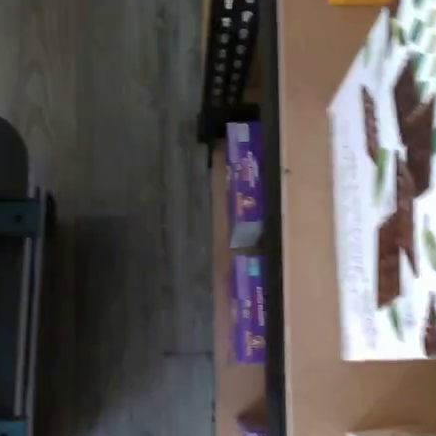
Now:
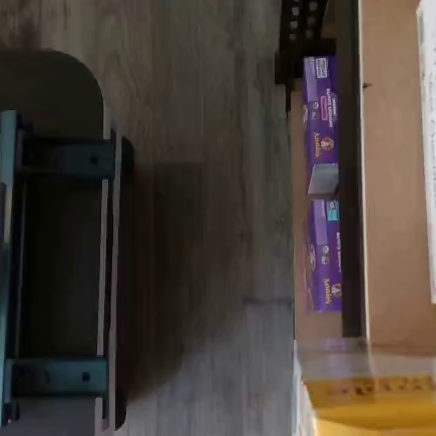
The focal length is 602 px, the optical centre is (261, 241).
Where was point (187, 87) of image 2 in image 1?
[111, 144]
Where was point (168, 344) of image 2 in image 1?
[87, 400]
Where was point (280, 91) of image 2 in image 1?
[202, 150]
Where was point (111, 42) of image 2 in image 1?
[34, 98]
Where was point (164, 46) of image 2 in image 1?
[89, 104]
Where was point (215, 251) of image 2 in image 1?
[137, 304]
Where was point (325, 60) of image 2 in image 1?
[246, 126]
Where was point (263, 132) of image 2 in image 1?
[185, 189]
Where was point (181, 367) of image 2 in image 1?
[100, 423]
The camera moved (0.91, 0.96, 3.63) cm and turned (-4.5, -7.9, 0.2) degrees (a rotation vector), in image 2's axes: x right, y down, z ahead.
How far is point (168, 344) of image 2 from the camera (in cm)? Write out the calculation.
In image 1: (87, 400)
Lens distortion: small
Without the rotation = (87, 400) rotated by (4.5, 7.9, -0.2) degrees = (177, 347)
Disparity in x = 177 − 168 = 9 px, too small to triangulate
Estimated depth ≈ 99.5 cm
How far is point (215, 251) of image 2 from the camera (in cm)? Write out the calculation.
In image 1: (137, 304)
Lens distortion: small
Without the rotation = (137, 304) rotated by (4.5, 7.9, -0.2) degrees = (222, 256)
Disparity in x = 222 − 215 = 7 px, too small to triangulate
Estimated depth ≈ 101.6 cm
